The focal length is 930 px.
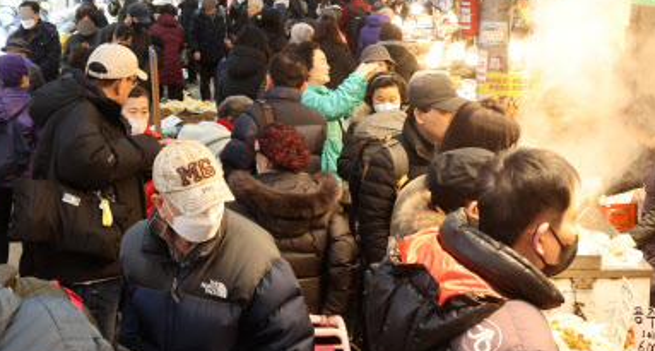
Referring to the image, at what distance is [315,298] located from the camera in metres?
4.59

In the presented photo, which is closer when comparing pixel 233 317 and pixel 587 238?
pixel 233 317

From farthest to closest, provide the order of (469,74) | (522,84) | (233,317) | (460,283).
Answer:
(469,74) > (522,84) > (233,317) > (460,283)

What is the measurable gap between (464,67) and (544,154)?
11.6 meters

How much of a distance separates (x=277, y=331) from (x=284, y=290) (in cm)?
14

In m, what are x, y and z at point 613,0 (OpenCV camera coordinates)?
(3.05, -1.86, 9.85)

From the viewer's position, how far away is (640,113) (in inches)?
357

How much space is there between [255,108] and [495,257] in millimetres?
3797

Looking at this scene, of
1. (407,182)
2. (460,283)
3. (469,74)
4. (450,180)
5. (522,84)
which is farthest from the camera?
(469,74)

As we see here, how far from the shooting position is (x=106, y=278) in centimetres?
473

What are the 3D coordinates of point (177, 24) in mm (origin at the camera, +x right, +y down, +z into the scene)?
(-2234, -2235, 13972)

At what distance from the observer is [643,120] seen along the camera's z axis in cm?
877

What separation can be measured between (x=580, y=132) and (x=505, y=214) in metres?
6.32

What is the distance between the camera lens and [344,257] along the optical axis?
4488mm

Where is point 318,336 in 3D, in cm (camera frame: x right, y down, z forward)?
(-4, 80, 456)

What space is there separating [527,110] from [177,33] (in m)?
6.74

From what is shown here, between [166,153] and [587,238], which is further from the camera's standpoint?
[587,238]

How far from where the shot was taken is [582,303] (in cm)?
529

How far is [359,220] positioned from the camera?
4902mm

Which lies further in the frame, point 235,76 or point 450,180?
point 235,76

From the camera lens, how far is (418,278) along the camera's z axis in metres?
2.35

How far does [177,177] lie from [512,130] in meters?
1.85

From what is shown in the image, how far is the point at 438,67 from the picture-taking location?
13813 mm
